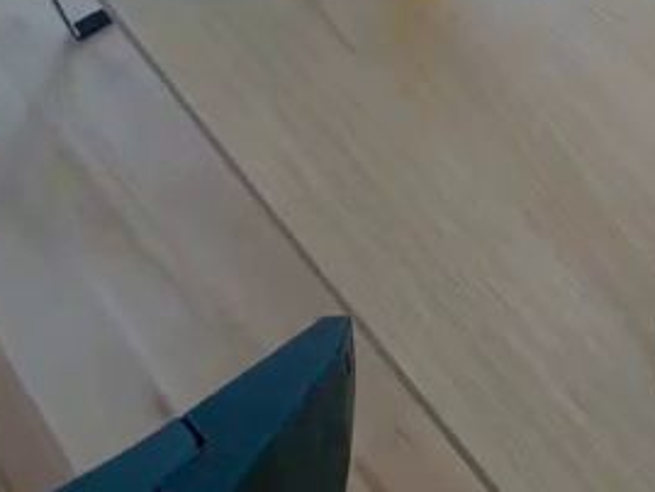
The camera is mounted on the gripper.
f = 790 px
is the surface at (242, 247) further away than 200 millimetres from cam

yes

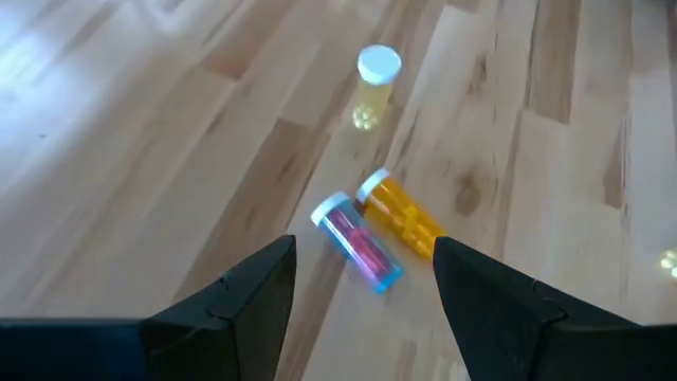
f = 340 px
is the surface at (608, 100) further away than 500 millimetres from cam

no

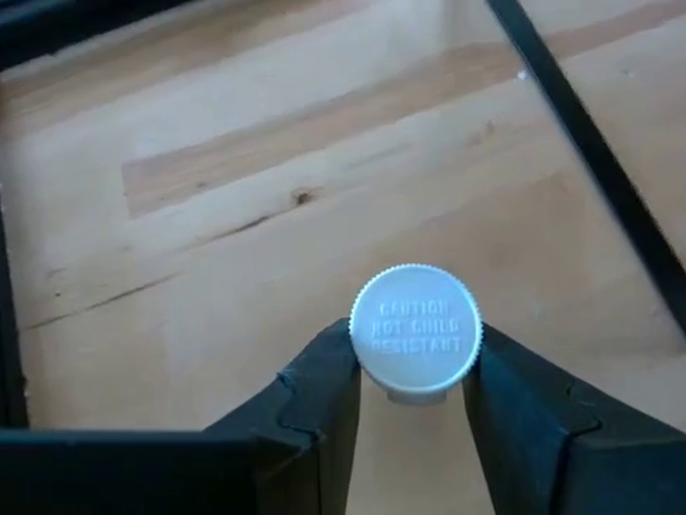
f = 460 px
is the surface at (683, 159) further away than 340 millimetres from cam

no

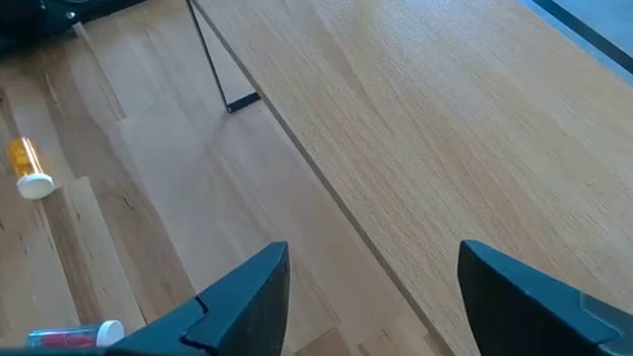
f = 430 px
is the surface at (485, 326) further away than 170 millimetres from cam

no

